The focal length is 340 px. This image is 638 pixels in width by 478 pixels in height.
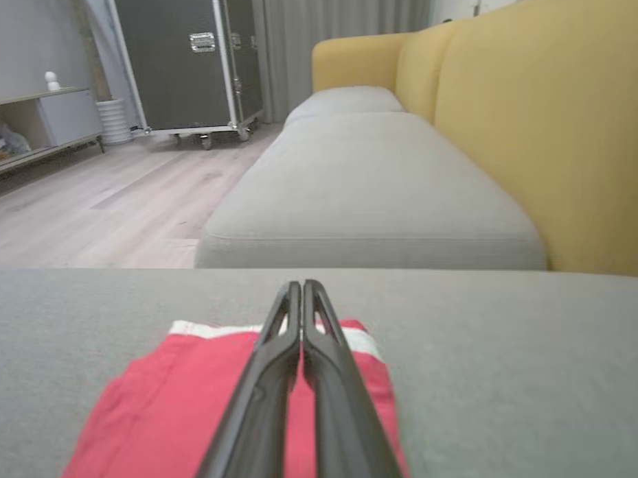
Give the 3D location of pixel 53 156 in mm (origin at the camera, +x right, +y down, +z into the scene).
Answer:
(-2181, -683, 2670)

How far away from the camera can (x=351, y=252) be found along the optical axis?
53.3 centimetres

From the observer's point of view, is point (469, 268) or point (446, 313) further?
point (469, 268)

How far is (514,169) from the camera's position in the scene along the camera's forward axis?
68.7 centimetres

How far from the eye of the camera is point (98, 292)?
333 mm

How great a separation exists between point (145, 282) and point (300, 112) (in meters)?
1.497

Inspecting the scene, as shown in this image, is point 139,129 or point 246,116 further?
point 139,129

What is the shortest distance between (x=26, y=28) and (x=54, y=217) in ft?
5.855

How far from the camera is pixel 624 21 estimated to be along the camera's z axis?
0.441 meters

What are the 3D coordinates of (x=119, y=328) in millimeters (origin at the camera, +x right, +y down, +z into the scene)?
(-172, 78, 277)

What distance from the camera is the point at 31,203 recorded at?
171.3cm

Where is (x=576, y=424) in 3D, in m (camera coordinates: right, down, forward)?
(0.154, 0.111, 0.199)

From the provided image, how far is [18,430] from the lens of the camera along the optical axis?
18.9 centimetres

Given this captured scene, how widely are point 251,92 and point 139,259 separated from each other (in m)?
2.097

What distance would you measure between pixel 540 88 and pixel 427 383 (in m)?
0.613

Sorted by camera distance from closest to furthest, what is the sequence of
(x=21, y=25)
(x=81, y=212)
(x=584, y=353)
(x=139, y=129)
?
(x=584, y=353)
(x=81, y=212)
(x=21, y=25)
(x=139, y=129)

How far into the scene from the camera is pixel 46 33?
245.5cm

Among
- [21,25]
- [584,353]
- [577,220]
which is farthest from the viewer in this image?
[21,25]

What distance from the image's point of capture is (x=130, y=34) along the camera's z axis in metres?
2.207

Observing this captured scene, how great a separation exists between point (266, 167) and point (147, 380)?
0.645 meters

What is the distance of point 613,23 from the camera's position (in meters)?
0.461

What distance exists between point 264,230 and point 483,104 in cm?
67.9

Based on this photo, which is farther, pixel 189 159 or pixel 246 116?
pixel 246 116
